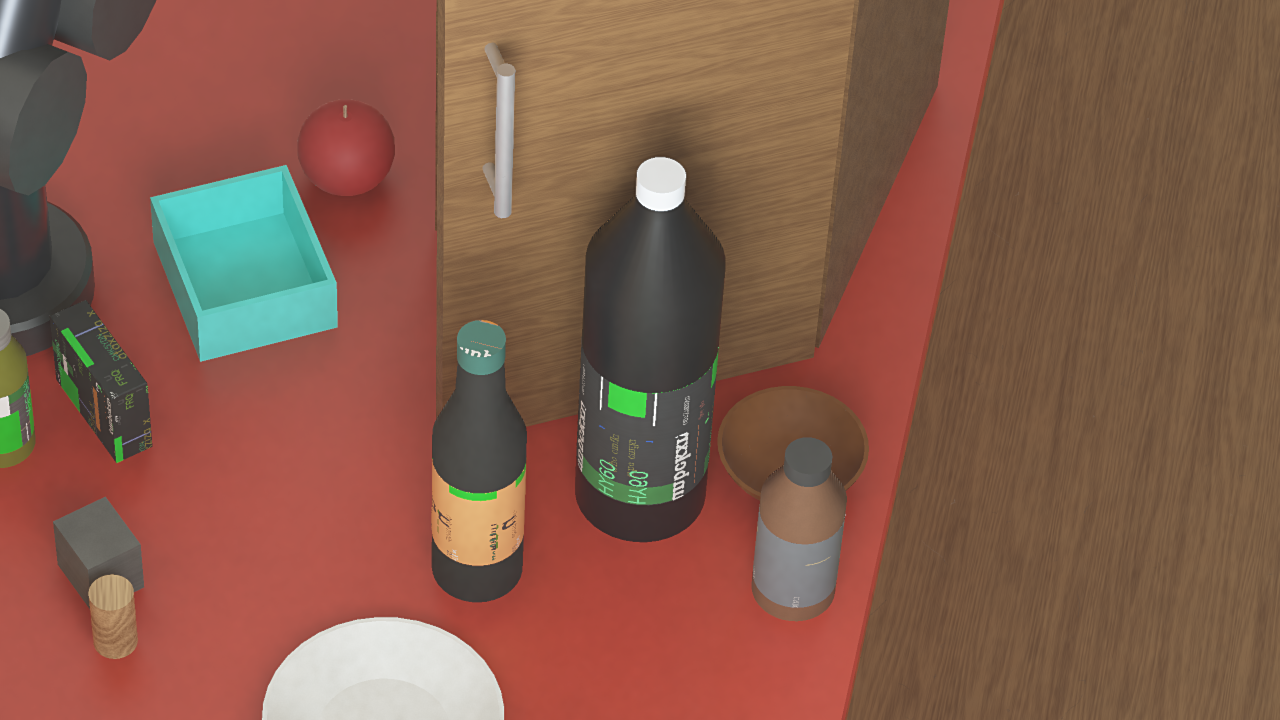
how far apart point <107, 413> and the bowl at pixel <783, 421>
0.45 metres
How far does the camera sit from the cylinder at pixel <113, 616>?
2.61 metres
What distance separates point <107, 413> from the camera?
2.72 metres
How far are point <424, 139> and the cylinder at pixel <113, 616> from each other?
0.50 metres
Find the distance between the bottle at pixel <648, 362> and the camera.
2.58 metres
